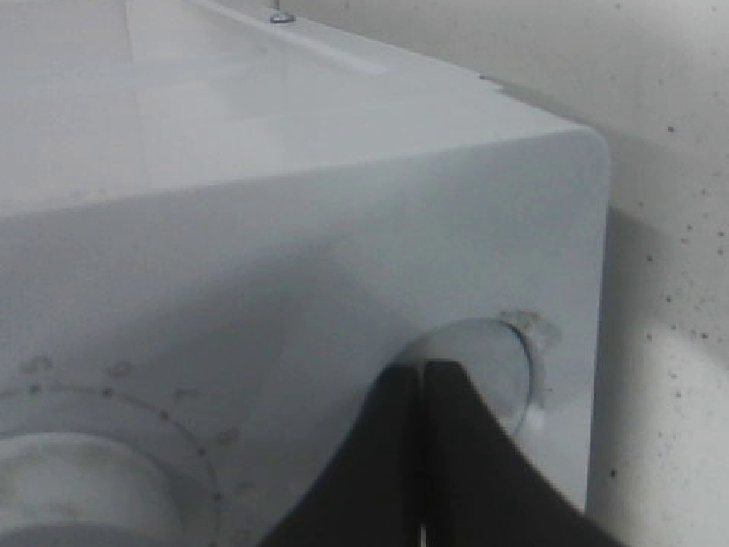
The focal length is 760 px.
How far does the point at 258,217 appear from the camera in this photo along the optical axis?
9.8cm

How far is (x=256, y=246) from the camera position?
9.9 centimetres

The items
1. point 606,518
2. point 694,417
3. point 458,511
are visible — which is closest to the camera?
point 458,511

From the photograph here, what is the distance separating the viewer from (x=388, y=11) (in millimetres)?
224

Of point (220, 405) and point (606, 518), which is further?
point (606, 518)

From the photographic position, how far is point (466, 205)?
0.362 feet

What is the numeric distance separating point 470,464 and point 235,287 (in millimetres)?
37

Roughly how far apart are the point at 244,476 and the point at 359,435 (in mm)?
23

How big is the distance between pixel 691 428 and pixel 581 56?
0.071 meters

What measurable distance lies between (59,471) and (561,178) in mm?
79

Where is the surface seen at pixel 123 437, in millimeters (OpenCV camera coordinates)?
(-30, 20, 99)

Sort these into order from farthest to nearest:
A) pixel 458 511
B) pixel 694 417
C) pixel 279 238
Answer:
pixel 694 417, pixel 279 238, pixel 458 511

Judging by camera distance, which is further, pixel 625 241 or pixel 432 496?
pixel 625 241

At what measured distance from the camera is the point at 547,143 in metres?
0.113

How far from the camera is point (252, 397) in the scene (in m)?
0.105

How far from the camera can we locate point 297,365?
106mm

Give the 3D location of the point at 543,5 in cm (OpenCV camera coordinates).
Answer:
(3.7, -5.5, 15.1)

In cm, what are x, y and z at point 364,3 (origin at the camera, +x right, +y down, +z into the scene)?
(0.0, -8.7, 24.0)

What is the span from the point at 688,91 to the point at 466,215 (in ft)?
0.141

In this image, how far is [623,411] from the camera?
0.482ft

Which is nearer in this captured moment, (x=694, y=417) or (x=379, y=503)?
(x=379, y=503)

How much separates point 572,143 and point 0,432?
0.284 feet

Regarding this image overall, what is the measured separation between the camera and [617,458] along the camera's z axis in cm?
15.1
